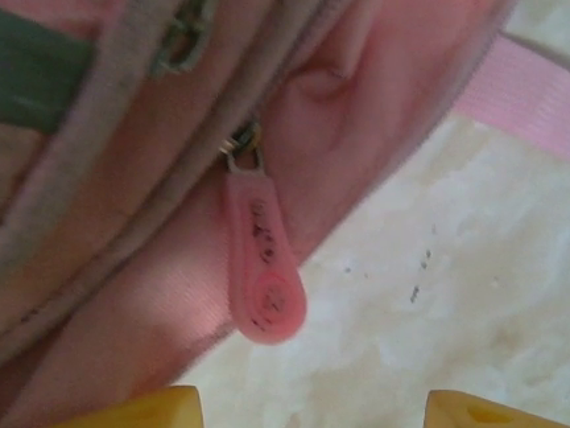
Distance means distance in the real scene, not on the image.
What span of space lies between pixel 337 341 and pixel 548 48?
0.390 ft

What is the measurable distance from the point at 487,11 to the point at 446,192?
0.075m

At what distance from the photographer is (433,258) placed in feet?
0.594

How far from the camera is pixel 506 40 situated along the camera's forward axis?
0.155 meters

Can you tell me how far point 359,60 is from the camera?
4.20 inches

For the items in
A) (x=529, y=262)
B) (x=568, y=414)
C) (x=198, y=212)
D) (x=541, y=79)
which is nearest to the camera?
(x=198, y=212)

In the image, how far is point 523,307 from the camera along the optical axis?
0.708 ft

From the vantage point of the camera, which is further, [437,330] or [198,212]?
[437,330]

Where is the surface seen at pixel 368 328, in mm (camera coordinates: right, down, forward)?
(30, 40, 182)

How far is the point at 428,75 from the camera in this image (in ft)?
0.349

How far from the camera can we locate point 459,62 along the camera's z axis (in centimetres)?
10.7

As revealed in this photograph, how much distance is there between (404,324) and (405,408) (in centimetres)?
4.7

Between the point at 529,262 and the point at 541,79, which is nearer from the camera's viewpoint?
the point at 541,79

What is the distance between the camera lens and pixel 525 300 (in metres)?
0.215

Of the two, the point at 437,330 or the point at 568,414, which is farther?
the point at 568,414

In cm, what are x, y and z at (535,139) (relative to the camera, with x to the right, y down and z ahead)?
(8.8, -2.6, 17.8)

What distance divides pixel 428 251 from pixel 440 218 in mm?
13

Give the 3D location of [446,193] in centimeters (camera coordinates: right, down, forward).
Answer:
(5.4, -0.7, 17.1)

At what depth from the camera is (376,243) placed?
0.167m

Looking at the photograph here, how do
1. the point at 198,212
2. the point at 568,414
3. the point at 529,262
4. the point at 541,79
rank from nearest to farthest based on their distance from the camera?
the point at 198,212 → the point at 541,79 → the point at 529,262 → the point at 568,414

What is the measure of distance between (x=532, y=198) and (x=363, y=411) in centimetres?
10.4

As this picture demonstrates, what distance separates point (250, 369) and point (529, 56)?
13.4 cm

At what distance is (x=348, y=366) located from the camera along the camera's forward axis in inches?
7.32
